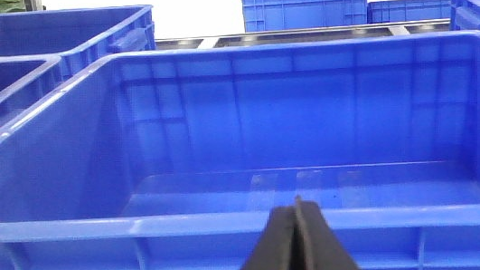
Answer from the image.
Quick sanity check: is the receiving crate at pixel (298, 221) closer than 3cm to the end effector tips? yes
